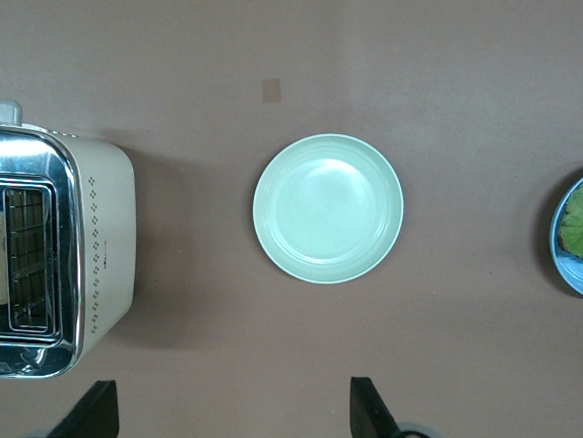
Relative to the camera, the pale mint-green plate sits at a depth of 21.0 inches.
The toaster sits 14.2 inches from the camera.
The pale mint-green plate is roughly 7.9 inches across.
